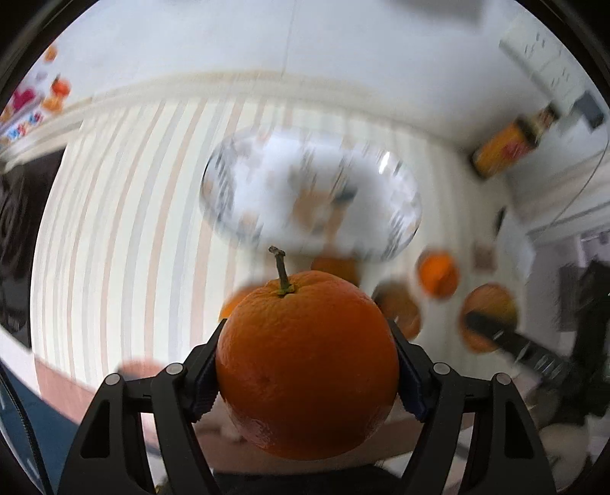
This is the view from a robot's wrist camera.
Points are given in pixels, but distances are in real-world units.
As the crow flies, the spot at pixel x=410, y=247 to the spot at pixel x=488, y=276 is 0.208 m.
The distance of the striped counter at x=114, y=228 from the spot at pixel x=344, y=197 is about 0.338 m.
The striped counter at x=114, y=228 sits 0.253 m from the camera.
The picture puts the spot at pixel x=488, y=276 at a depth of 0.354 m.
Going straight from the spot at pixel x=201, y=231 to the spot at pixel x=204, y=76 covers 0.257 m.
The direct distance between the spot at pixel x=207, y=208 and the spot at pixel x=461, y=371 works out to 0.471 m.
